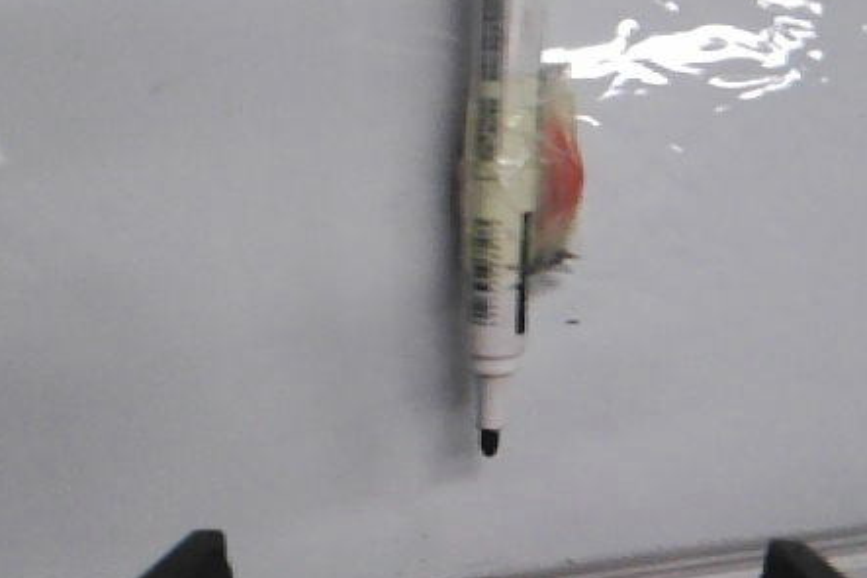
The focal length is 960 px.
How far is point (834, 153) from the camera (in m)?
0.23
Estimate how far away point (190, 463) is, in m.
0.24
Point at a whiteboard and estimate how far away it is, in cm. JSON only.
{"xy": [165, 122], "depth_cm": 21.8}
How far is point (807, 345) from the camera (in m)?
0.25
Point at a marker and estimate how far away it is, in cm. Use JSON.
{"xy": [503, 95], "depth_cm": 20.4}
